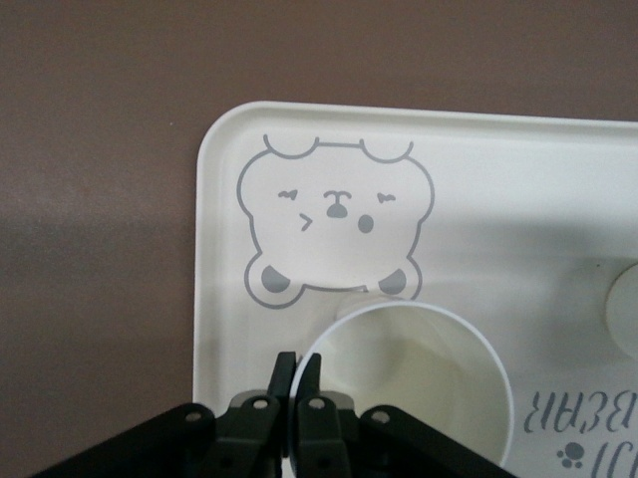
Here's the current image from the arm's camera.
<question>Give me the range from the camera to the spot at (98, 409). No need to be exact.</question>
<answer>20 cm or so.</answer>
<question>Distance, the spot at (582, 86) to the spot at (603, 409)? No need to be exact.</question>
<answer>I'd say 18 cm.</answer>
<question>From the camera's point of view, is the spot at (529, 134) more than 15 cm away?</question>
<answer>Yes</answer>
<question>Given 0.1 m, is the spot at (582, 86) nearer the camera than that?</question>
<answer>No</answer>
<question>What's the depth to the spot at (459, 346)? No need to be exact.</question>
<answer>About 17 cm.</answer>
